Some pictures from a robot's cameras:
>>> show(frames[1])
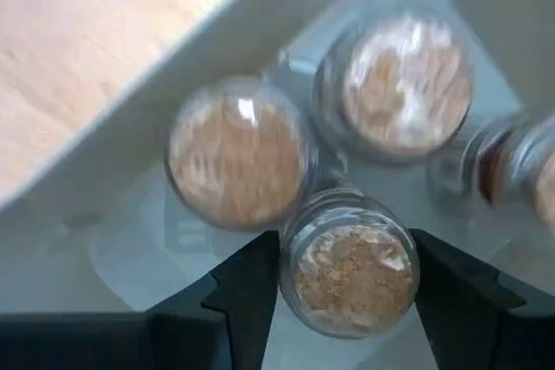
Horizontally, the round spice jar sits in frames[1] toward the right.
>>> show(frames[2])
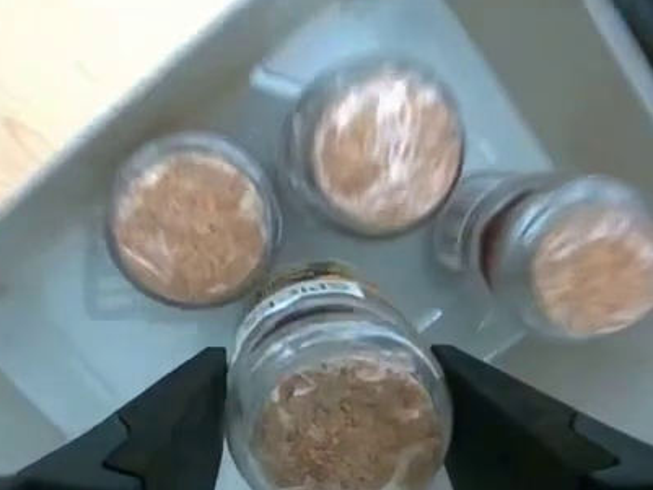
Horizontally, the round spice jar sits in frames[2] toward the left.
